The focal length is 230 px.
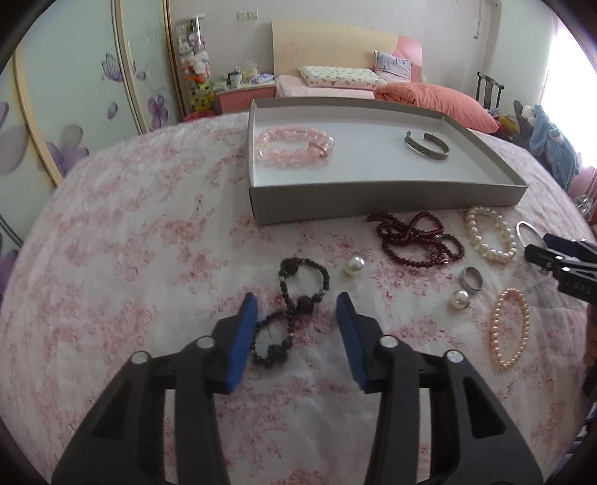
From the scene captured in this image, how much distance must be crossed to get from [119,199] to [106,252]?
0.249 ft

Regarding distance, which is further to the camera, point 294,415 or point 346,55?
point 346,55

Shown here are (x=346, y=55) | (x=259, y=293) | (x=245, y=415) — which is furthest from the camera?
(x=346, y=55)

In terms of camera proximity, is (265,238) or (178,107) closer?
(265,238)

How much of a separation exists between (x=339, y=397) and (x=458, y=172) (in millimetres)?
274

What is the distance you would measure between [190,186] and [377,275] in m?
0.178

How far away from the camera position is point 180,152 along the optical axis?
0.791 feet

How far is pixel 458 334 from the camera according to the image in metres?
0.110

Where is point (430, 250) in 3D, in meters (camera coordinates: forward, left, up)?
(0.150, -0.099, -0.005)

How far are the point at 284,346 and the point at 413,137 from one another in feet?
1.021

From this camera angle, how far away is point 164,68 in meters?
1.182

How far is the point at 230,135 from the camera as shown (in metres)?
0.261

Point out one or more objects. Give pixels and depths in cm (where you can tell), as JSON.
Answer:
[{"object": "black bead bracelet", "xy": [288, 266]}, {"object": "pink bead bracelet", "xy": [295, 147]}, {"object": "dark red bead strand", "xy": [414, 239]}, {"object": "pink pearl bracelet", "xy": [509, 328]}, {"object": "grey tray", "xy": [373, 202], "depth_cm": 15.9}]

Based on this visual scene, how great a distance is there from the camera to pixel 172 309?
0.122 m

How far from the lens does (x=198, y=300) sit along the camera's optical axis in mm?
127

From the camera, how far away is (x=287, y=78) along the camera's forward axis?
152.4cm

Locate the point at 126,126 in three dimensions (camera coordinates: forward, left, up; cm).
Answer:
(88.6, 95.8, 65.5)

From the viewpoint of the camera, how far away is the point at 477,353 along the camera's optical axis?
10.0 cm
